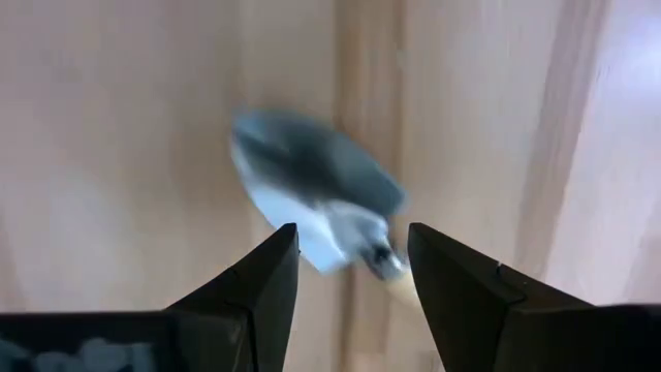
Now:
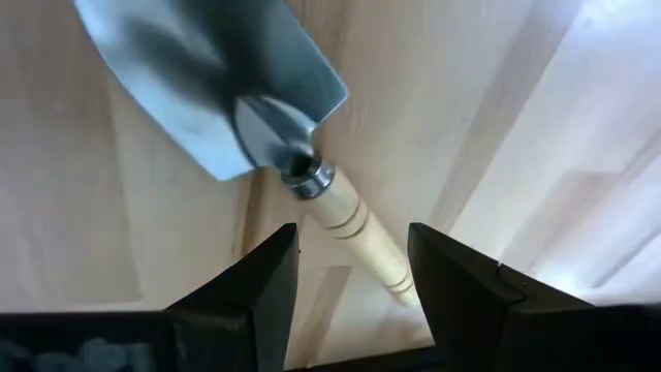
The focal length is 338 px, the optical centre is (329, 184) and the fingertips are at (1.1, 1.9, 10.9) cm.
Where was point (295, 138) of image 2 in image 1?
[373, 234]
